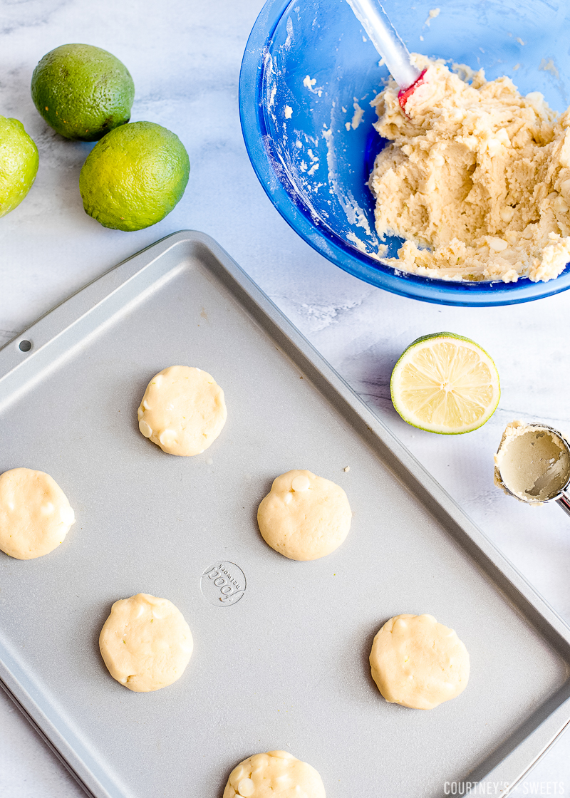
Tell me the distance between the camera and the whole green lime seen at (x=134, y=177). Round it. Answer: 41 cm.
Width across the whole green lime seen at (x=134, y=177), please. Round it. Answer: 5 cm.
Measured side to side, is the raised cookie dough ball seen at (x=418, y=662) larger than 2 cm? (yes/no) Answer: Yes.
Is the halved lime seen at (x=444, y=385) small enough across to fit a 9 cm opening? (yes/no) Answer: Yes.
